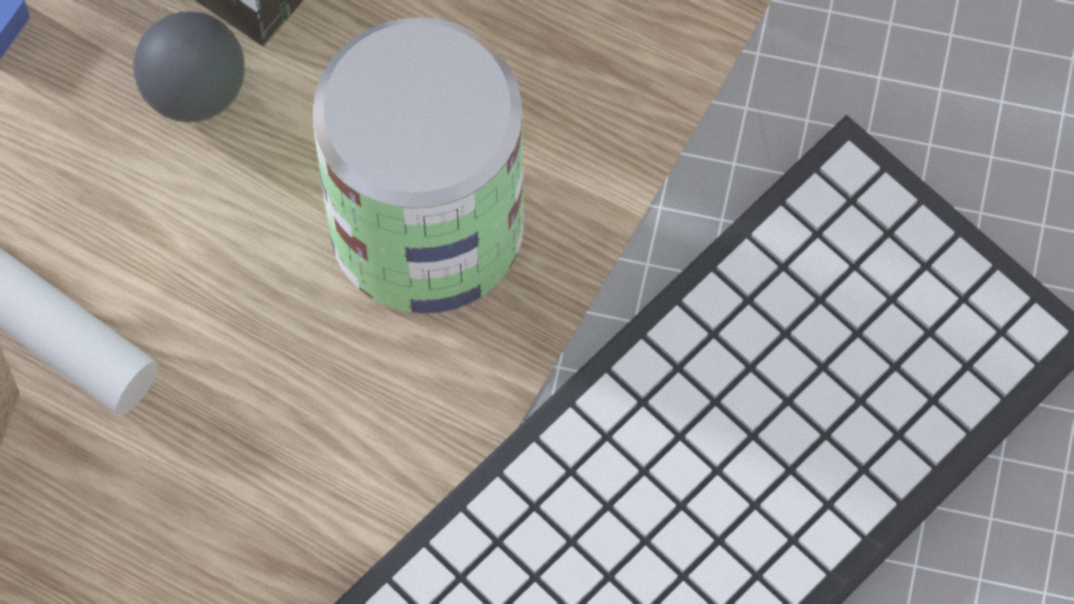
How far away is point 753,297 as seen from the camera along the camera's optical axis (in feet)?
4.111

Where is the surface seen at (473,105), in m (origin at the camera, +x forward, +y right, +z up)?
(1.177, -0.022, 0.069)

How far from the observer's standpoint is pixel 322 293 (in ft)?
4.163

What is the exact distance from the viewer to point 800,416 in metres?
1.236

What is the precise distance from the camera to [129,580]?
4.026 ft

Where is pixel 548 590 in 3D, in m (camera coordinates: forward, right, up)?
(1.211, 0.004, -0.105)

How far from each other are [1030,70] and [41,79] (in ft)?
1.267

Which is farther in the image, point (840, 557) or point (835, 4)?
point (835, 4)

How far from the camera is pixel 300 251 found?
1.275 m

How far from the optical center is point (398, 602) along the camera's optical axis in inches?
47.49

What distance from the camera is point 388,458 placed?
1.244 metres

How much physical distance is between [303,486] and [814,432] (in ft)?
0.625

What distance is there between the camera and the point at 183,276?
1272 millimetres

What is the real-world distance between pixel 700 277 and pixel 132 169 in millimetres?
224

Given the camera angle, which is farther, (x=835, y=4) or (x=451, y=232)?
(x=835, y=4)

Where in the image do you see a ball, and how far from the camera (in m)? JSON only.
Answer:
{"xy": [189, 66], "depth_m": 1.259}

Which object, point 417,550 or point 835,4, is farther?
point 835,4

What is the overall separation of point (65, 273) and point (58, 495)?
0.089m
